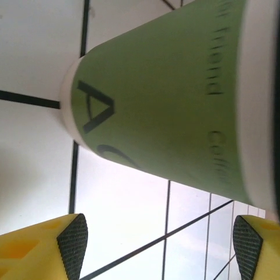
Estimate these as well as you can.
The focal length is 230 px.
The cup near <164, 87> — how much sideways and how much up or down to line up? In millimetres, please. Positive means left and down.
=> [-1, -56]
